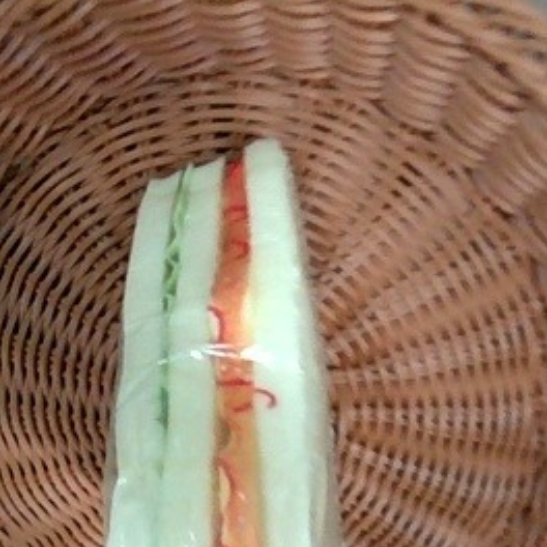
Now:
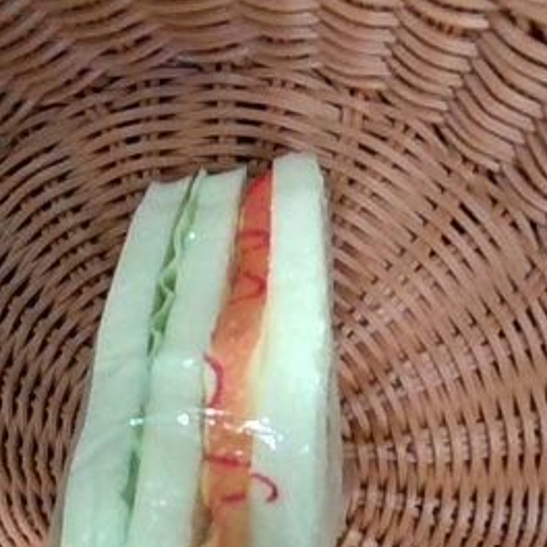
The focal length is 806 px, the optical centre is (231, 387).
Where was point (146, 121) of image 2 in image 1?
[139, 130]
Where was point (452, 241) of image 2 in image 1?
[401, 193]
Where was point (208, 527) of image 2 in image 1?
[226, 434]
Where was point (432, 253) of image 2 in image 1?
[386, 206]
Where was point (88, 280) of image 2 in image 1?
[109, 267]
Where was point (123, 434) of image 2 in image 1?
[153, 372]
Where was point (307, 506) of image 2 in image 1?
[299, 406]
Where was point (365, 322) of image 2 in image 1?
[339, 269]
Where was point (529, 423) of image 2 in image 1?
[487, 336]
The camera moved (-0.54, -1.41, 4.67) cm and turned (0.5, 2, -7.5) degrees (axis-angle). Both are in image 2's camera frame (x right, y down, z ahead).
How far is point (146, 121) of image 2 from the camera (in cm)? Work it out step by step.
Same point in image 1: (139, 130)
Lens distortion: small
Without the rotation = (139, 130) rotated by (-0.5, -2, 7.5) degrees = (145, 125)
Shift in y = 125 - 121 = 4 px, too small to triangulate
Depth ≈ 21.6 cm
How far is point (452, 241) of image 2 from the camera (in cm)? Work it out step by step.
Same point in image 1: (401, 193)
Lens distortion: small
Without the rotation = (401, 193) rotated by (-0.5, -2, 7.5) degrees = (395, 224)
Shift in x = 395 - 452 = -57 px
Pixels from centre = 395 - 231 = 164 px
Depth = (focal length × move right - pixels from centre × move ahead) / shift = (806 × (-0.54) - 164 × 4.67) / (-57) = (-435.24 - 765.88) / (-57) = -1201.12 / (-57) = 21.1 cm
